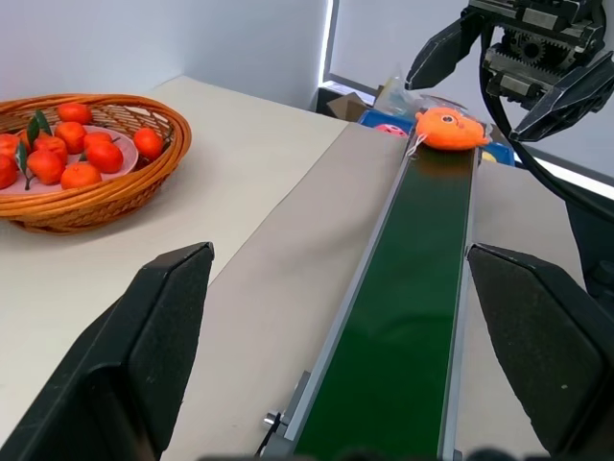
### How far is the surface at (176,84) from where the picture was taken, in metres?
It's about 0.753 m away.

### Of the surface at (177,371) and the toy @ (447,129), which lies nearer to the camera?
Looks like the surface at (177,371).

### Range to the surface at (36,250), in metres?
It's roughly 0.367 m from the lens.

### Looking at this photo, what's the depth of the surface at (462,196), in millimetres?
About 424 mm.

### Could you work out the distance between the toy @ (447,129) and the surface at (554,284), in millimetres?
It's about 468 mm.

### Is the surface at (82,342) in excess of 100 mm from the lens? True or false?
false

